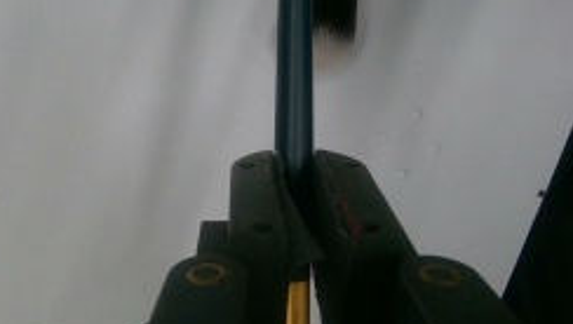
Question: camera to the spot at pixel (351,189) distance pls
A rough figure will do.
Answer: Approximately 9 cm.

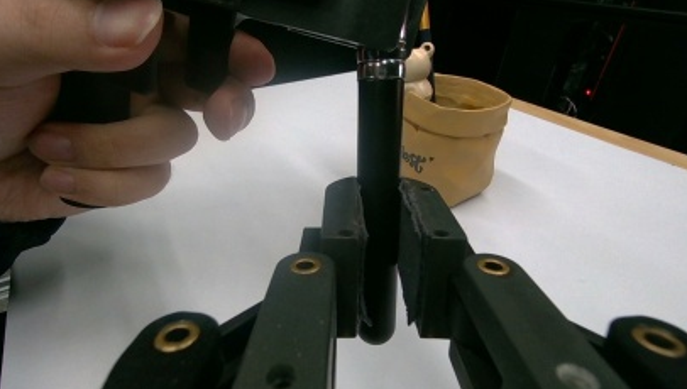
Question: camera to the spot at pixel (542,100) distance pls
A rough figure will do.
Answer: Approximately 151 cm.

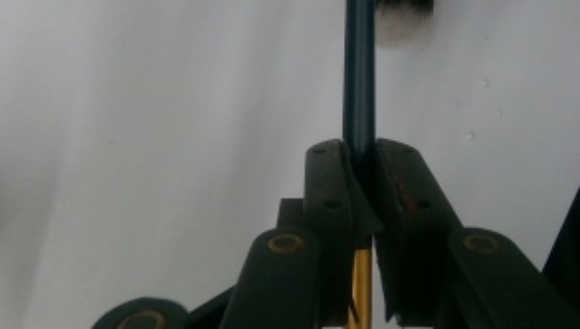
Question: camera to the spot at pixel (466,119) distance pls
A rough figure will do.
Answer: Approximately 17 cm.

